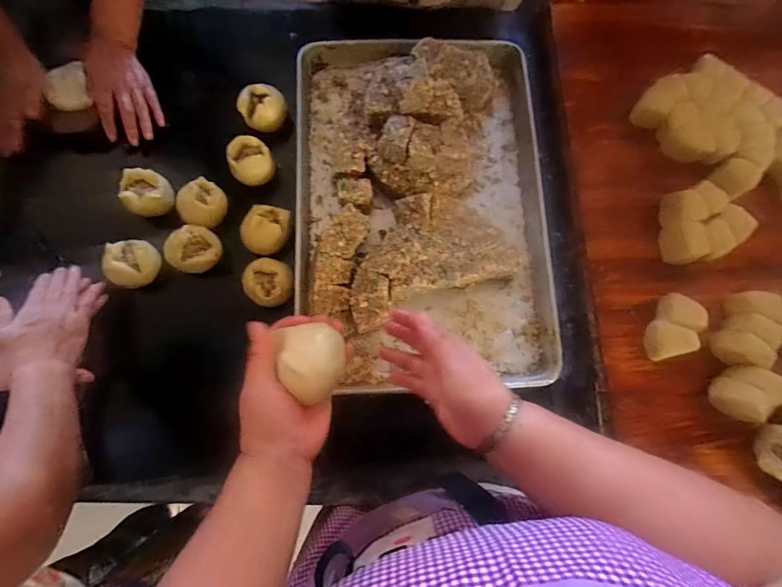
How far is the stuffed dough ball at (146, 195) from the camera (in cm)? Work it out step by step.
Edge pixels: (117, 192), (175, 192)
True size ≈ 9.2 cm
Size in pixels = 175 - 117 = 58 px
Focal length ≈ 380 px
Distance from the camera = focal length × true size / size in pixels = 380 × 9.2 / 58 = 60.3 cm
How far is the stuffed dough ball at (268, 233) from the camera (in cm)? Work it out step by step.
Edge pixels: (239, 230), (291, 230)
True size ≈ 8.4 cm
Size in pixels = 291 - 239 = 52 px
Distance from the camera = focal length × true size / size in pixels = 380 × 8.4 / 52 = 61.4 cm
